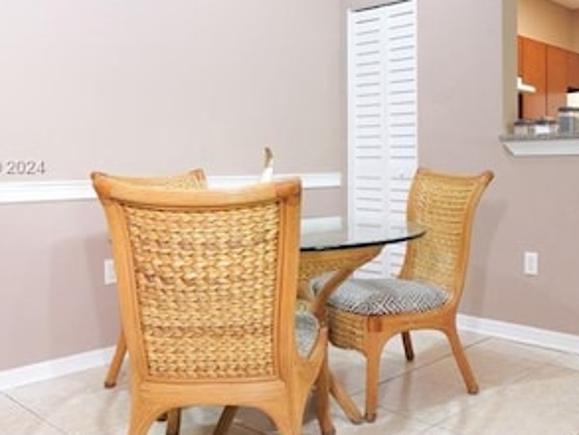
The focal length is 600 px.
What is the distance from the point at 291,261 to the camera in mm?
1539

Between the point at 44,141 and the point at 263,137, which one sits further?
the point at 263,137

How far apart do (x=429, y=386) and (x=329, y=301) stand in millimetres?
584

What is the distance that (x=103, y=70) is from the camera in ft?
9.85

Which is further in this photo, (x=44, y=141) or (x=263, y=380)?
(x=44, y=141)

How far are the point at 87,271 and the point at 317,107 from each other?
1594 millimetres

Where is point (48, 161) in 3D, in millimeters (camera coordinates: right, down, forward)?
(-1011, -257, 2896)

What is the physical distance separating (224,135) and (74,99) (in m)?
0.76

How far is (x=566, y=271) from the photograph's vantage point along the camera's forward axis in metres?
2.81

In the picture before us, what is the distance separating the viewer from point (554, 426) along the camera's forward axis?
2.04 metres

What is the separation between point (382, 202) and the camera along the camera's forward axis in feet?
12.2

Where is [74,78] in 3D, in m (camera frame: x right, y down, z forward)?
(-0.93, -0.63, 2.93)

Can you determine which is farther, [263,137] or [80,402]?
[263,137]

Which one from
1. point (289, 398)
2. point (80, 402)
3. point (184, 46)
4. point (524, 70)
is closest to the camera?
point (289, 398)

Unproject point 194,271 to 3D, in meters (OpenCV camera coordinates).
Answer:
(-0.22, 0.13, 1.57)

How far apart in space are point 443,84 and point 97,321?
2097 mm

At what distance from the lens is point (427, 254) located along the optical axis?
8.65 ft

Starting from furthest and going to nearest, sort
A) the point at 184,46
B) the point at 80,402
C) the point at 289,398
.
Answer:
the point at 184,46 → the point at 80,402 → the point at 289,398

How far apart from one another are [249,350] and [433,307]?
0.89 m

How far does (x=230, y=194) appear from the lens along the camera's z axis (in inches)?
57.0

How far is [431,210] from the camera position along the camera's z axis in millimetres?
2601

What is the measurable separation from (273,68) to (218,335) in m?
2.29

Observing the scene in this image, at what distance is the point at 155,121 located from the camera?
3168 millimetres
